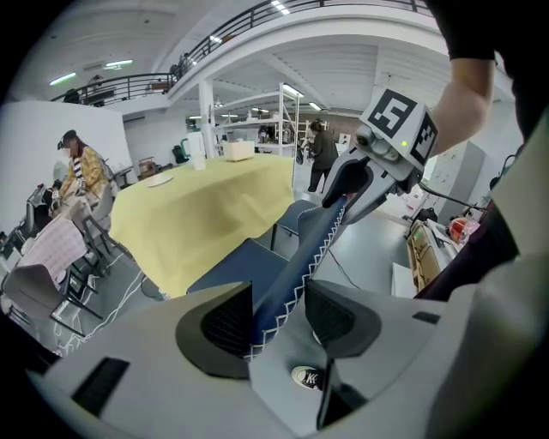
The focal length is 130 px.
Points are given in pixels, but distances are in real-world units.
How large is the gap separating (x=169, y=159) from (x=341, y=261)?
7143 millimetres

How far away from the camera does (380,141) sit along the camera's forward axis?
131mm

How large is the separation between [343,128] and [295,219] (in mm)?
6898

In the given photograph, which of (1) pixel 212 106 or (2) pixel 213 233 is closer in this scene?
(2) pixel 213 233

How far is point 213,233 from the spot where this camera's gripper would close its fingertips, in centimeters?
53.2

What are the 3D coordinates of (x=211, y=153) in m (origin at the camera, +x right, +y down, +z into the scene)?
(-1.654, -1.623, 2.946)

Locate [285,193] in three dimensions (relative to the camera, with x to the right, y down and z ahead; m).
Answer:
(0.079, -0.198, 1.075)

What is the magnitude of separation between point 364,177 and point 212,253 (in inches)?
24.39

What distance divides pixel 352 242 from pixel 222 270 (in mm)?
1302

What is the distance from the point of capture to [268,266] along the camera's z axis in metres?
0.567

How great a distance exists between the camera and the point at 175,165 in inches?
193.99

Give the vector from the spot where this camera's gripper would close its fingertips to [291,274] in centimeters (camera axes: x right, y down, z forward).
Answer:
(0.6, 0.0, 0.2)

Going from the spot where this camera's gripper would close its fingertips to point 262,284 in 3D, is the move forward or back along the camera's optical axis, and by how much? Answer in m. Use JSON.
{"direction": "forward", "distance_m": 0.386}

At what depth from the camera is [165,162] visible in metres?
4.524

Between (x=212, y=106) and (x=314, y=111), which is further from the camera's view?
(x=314, y=111)

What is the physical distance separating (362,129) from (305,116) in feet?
25.576

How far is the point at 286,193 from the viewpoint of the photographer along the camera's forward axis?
110.3 cm

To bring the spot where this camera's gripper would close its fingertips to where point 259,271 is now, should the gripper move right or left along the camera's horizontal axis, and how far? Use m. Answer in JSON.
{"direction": "left", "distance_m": 0.080}

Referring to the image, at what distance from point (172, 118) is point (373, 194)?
7.304 metres

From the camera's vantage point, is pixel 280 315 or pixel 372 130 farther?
pixel 372 130

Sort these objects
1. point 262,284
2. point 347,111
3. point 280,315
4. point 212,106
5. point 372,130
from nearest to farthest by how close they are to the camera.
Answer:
point 280,315 < point 372,130 < point 262,284 < point 212,106 < point 347,111

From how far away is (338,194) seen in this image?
217 millimetres

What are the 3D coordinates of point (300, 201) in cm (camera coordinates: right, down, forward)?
(20.9, -13.3, 107.0)

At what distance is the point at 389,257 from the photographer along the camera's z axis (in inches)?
42.19

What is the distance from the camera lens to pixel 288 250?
1.204 metres

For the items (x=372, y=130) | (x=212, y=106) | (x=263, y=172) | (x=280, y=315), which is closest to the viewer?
(x=280, y=315)

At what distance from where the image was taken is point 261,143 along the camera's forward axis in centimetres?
232.3
